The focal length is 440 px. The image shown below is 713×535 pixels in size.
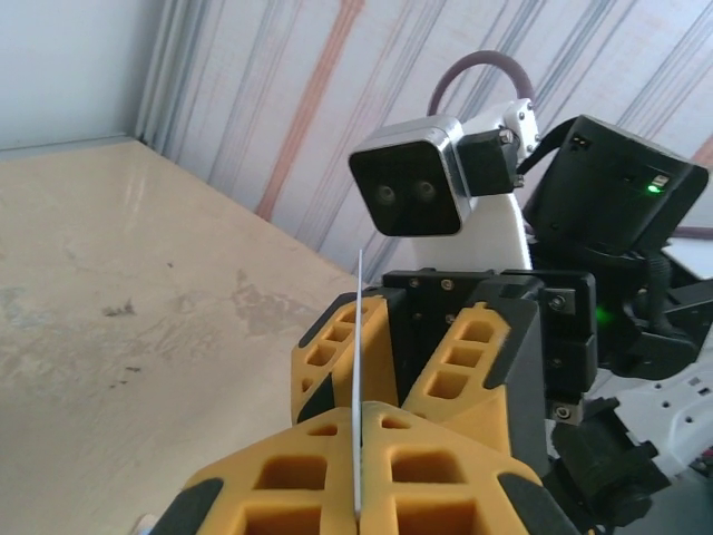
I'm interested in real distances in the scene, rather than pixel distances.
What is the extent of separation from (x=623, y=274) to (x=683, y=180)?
0.159ft

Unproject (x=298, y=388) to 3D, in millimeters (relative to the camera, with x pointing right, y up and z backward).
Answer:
(-18, -42, -147)

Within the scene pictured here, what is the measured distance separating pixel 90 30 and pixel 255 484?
798mm

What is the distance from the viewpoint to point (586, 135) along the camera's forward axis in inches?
7.78

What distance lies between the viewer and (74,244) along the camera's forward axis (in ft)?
1.547

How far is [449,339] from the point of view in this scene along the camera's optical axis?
0.455ft

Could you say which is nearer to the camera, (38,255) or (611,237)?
(611,237)

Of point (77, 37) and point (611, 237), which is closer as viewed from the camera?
point (611, 237)

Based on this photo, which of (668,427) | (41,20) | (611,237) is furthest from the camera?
(41,20)

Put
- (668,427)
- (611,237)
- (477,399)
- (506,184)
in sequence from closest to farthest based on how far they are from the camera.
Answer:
1. (477,399)
2. (506,184)
3. (611,237)
4. (668,427)

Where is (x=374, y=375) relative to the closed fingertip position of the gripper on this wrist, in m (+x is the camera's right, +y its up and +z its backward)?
(0.008, -0.008, -0.074)

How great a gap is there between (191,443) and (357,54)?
568 millimetres

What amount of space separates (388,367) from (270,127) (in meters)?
0.633

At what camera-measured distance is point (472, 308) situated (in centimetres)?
15.1

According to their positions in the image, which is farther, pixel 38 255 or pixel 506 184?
pixel 38 255

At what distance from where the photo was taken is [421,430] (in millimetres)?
77

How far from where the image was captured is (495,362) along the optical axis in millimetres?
123

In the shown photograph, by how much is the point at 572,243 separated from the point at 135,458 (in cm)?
33.2

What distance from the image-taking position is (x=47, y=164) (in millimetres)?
564

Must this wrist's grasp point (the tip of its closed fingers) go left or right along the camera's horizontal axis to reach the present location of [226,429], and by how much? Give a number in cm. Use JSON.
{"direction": "left", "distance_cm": 11.0}

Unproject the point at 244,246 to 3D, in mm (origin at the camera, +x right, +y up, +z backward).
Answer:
(-153, 25, -621)

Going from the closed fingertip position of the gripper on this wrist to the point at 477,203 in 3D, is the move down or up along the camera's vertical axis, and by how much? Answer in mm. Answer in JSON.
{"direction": "up", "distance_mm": 59}

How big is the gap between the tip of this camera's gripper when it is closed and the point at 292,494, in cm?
3.5

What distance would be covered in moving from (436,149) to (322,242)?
620mm

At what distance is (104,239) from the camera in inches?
19.70

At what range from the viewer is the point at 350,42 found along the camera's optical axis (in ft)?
2.127

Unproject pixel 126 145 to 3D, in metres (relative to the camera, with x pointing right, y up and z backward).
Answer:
(-0.367, 0.194, -0.702)
